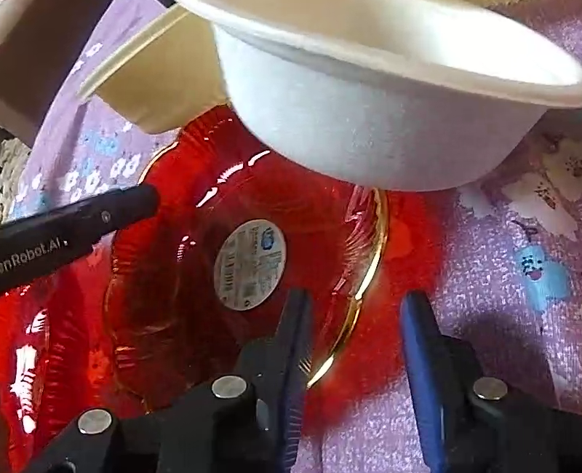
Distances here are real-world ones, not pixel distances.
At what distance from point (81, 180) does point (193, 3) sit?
0.34 metres

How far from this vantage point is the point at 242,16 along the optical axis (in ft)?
0.27

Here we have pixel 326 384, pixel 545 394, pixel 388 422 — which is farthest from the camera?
pixel 326 384

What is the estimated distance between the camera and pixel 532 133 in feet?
0.46

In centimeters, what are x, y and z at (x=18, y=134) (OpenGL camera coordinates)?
(-97.1, 31.8, -133.1)

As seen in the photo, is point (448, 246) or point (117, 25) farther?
point (117, 25)

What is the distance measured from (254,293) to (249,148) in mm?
74

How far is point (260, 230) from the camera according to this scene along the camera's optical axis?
206mm

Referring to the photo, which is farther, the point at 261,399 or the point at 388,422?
the point at 388,422

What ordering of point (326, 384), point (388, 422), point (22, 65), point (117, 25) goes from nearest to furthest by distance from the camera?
point (388, 422)
point (326, 384)
point (117, 25)
point (22, 65)

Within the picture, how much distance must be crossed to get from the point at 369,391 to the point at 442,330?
3.4 centimetres

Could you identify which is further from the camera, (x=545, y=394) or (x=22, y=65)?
(x=22, y=65)

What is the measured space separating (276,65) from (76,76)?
54.0 centimetres

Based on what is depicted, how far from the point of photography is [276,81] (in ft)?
0.32

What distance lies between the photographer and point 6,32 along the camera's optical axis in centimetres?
115.2

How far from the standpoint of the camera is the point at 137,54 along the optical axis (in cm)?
16.9

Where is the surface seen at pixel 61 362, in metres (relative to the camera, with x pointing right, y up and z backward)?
(-0.132, -0.074, -0.225)

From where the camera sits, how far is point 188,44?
16.9cm

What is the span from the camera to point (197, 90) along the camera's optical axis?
19.4cm

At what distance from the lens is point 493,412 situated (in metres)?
0.07

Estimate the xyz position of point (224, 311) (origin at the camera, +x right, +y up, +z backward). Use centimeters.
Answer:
(-3.1, -3.5, -20.4)

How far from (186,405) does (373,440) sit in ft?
0.28

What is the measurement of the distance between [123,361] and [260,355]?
0.416 ft
